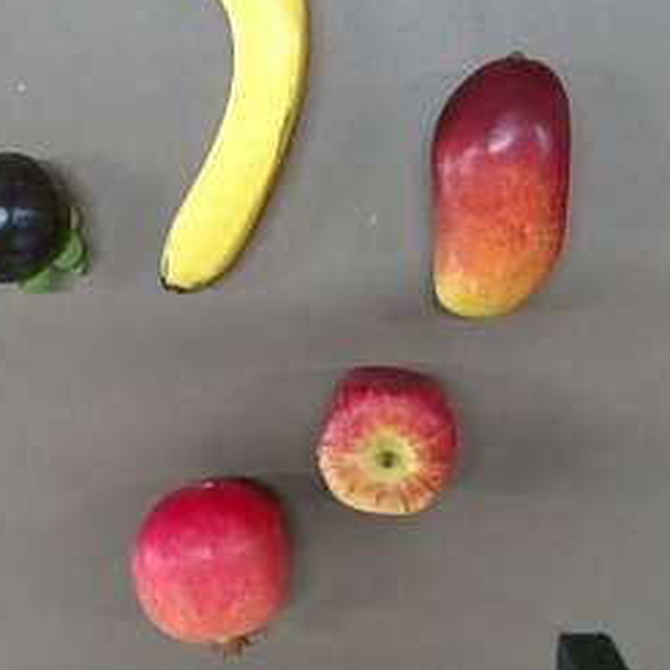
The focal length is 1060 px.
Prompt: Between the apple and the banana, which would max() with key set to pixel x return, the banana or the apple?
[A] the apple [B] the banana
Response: A

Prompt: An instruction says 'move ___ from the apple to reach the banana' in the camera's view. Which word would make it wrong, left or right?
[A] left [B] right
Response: B

